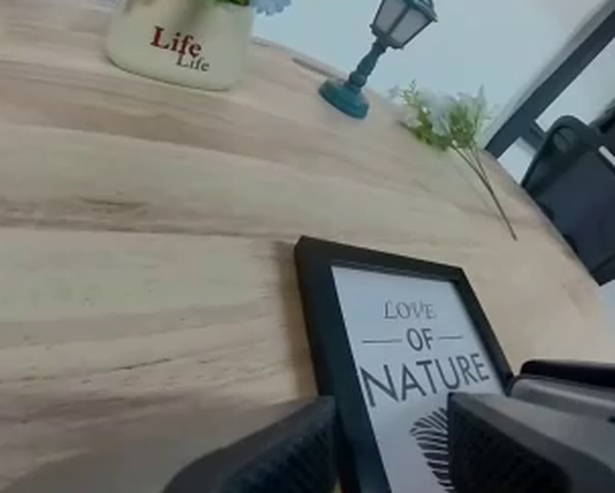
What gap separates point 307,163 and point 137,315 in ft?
0.591

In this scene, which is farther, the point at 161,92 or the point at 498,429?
the point at 161,92

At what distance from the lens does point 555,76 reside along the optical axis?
0.902 metres

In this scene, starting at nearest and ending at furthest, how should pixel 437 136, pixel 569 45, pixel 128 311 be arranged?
pixel 128 311
pixel 437 136
pixel 569 45

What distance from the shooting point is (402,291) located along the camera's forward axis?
0.635ft

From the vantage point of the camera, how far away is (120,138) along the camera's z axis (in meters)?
0.178

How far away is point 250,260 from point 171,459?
0.100m

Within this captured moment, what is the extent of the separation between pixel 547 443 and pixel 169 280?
150mm

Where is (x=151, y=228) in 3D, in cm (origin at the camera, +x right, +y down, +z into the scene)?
(-7.9, -0.9, 15.2)

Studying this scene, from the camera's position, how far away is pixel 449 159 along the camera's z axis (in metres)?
0.501

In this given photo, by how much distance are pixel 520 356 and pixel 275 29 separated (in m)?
0.835

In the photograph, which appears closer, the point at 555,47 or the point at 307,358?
the point at 307,358

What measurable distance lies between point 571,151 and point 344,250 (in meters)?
0.870

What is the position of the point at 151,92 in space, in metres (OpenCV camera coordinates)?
(-0.125, -0.116, 0.220)

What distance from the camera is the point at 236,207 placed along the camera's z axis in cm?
18.7

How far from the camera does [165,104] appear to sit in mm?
219

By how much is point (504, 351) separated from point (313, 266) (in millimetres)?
181

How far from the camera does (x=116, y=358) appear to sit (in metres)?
0.109

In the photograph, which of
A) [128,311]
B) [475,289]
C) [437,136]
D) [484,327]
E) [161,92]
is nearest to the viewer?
[128,311]

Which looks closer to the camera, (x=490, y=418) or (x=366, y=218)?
(x=490, y=418)

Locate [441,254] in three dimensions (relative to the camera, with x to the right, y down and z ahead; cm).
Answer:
(12.3, 0.8, 26.3)

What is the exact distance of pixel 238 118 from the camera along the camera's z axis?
0.252m

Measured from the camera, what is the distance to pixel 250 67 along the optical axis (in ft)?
1.098
